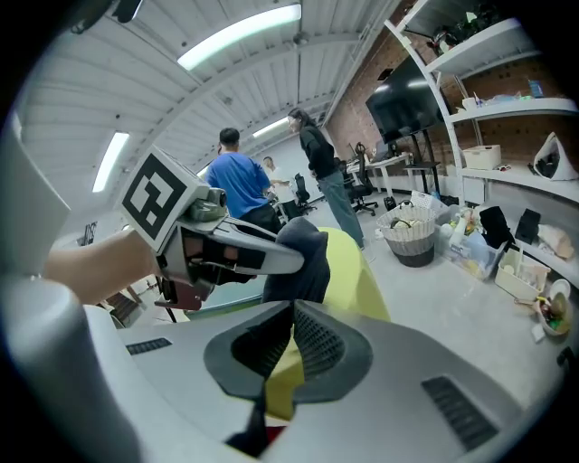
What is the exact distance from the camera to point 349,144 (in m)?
2.90

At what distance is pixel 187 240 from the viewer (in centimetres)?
10.4

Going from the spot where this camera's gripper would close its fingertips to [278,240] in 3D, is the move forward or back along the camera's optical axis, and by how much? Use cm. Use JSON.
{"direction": "forward", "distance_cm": 6.5}

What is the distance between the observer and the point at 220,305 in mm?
231

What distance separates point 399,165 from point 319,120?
3.79m

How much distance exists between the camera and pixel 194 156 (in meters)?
3.03

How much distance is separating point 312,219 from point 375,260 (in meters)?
2.36

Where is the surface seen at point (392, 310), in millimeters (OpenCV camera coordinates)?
(694, 535, 780)

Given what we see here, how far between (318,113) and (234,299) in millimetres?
5468

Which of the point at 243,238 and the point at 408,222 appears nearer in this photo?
the point at 243,238

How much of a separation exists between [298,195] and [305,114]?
3005 mm

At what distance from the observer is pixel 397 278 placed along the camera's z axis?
37.90 inches

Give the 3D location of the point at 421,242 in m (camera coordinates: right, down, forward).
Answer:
(0.918, 0.055, 0.785)

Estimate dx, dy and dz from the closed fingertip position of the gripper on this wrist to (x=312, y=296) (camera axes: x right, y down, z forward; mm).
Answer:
(31, 28, 66)

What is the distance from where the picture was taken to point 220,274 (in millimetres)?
153

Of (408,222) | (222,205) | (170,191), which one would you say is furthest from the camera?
(408,222)

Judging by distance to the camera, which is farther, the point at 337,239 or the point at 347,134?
the point at 347,134

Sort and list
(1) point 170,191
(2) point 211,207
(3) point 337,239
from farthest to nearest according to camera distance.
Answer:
(3) point 337,239 > (2) point 211,207 > (1) point 170,191

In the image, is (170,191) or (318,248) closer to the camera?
(170,191)

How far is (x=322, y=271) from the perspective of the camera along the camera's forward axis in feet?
0.58

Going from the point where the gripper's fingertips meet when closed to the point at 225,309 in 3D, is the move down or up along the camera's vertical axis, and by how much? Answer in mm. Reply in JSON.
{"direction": "down", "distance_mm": 91}

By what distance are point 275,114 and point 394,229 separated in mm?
4129

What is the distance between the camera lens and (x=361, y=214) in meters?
2.35

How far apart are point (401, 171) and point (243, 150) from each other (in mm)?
4544

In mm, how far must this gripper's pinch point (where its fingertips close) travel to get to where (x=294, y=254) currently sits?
56

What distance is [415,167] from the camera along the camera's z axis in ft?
4.17

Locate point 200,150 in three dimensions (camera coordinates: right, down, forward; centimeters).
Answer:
(-253.0, -228.6, 294.2)
